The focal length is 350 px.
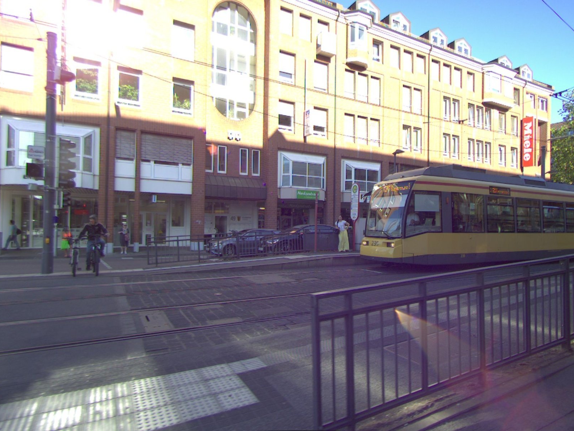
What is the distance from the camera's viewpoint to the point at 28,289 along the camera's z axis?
25.8 ft

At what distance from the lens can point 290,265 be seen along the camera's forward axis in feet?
38.5

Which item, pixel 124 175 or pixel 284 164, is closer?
pixel 124 175

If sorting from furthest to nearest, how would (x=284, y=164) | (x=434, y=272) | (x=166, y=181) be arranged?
(x=284, y=164), (x=166, y=181), (x=434, y=272)

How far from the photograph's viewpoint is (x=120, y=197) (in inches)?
964

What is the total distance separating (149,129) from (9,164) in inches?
261

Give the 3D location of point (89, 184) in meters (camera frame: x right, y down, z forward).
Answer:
(-10.30, -1.57, 18.96)

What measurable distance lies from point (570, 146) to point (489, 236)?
4808 centimetres

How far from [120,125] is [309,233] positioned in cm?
1253

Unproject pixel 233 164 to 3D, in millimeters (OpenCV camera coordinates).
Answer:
(-3557, -3266, 23666)

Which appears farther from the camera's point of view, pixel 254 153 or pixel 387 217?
pixel 254 153

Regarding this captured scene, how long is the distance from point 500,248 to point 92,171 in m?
19.7

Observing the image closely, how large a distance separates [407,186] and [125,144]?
1590 centimetres

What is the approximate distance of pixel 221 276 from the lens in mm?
9770

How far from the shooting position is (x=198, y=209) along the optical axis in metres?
21.6

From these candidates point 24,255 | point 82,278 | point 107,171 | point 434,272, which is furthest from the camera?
point 107,171

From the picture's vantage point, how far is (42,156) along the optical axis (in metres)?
10.4

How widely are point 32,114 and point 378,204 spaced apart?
56.8 feet

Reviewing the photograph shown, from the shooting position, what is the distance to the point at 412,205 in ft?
38.4

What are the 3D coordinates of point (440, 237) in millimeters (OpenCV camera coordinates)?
(4888, 670, 11006)

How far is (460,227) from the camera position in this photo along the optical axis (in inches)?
450

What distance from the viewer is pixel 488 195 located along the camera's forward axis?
1213cm

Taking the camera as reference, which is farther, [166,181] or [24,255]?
[166,181]
